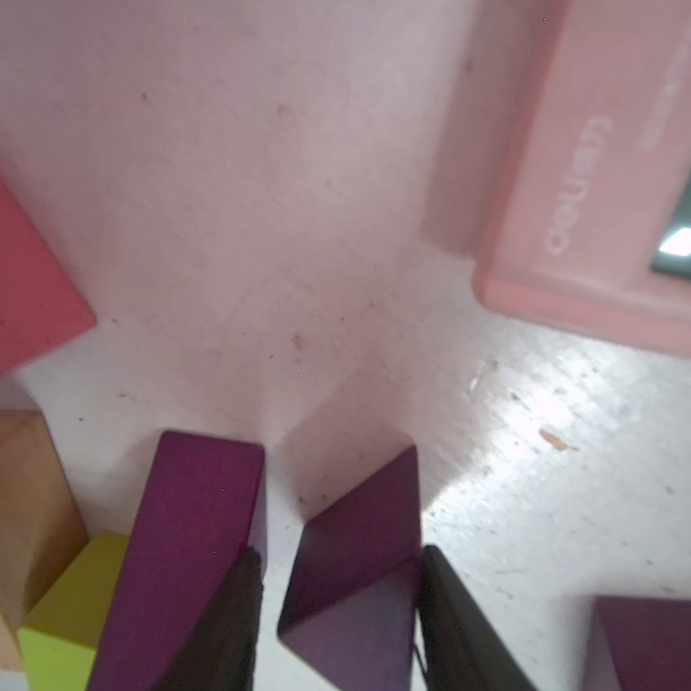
Relative to the end effector, the green cube at pixel column 58, row 635 falls on the left.
For the arm to point straight at the green cube at pixel column 58, row 635, its up/down shift in the gripper's own frame is 20 mm down.
